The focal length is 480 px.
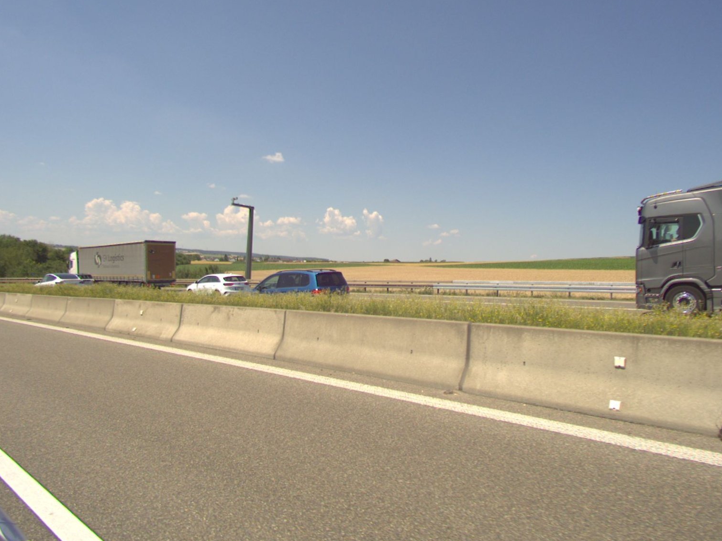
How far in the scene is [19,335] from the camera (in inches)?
481

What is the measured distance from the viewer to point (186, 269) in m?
54.1

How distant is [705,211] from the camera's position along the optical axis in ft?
46.5

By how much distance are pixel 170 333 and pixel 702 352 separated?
9479 mm

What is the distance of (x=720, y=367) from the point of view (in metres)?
4.24

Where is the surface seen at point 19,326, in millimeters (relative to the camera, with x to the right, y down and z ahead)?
(-10533, 1670, 14690)

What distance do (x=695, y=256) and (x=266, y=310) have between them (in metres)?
12.8

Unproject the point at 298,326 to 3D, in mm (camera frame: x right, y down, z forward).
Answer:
(-1028, 900, 7873)

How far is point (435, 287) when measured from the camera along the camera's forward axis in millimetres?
29925

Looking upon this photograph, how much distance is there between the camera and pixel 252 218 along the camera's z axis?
4543 centimetres

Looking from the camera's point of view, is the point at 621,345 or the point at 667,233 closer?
the point at 621,345

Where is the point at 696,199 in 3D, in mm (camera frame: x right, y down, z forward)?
(10112, -2086, 14394)

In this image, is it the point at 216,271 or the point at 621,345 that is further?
the point at 216,271

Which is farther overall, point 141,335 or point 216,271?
point 216,271

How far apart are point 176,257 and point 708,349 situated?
38.9 metres

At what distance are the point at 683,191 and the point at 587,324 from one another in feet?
37.1

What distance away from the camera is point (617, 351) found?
4.79m

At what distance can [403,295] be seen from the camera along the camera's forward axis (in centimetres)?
873

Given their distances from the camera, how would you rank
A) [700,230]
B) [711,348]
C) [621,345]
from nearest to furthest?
[711,348] < [621,345] < [700,230]

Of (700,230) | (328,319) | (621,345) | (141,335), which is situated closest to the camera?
(621,345)

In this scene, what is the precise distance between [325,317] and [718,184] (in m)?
13.2

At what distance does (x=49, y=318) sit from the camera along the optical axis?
15474 mm

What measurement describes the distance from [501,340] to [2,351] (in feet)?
31.5
